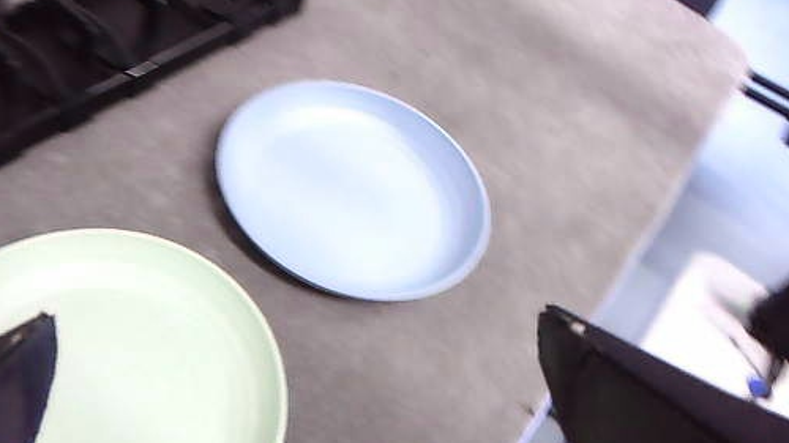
far object the blue plate located at (351, 189) vs the green plate located at (100, 394):
The blue plate.
depth at the rack:
0.534 m.
Distance (the green plate located at (100, 394), the rack located at (43, 30)):
0.285 m.
the blue plate located at (351, 189) est. width:
0.205 m.
